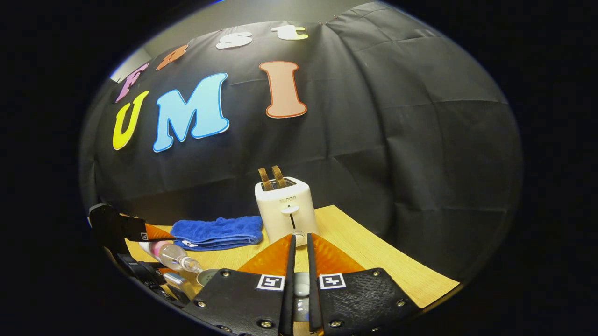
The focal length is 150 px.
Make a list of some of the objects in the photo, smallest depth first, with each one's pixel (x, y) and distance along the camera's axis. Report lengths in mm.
- white toaster: [284, 211], 289 mm
- blue towel: [223, 233], 358 mm
- blue letter M: [204, 102], 407 mm
- orange letter I: [285, 102], 504 mm

